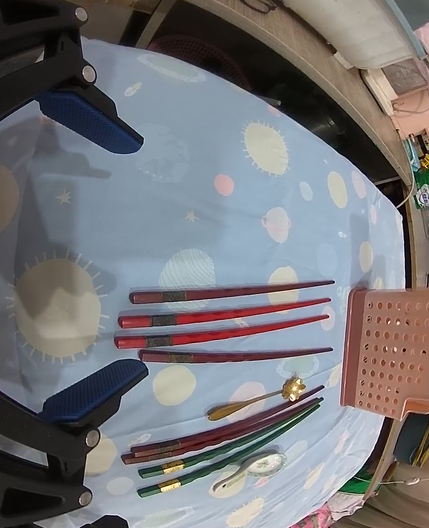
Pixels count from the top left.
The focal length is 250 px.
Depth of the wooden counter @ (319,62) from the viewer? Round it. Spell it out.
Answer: Ten inches
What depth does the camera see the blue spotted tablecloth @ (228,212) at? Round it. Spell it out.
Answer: Eight inches
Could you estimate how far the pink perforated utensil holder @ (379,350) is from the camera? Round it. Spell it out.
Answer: Ten inches
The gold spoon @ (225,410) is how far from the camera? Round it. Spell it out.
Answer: Eight inches
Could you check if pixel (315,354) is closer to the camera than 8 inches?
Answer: No
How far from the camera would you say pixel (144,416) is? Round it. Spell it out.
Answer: Six inches
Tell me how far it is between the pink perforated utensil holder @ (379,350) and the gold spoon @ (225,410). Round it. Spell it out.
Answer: Nine inches
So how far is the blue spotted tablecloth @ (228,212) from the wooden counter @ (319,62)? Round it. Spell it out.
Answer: Twelve inches
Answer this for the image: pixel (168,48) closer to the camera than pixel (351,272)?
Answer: No
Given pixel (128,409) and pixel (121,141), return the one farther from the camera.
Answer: Pixel (128,409)
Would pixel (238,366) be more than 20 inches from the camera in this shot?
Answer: No
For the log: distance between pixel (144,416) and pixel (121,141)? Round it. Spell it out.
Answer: Seven inches
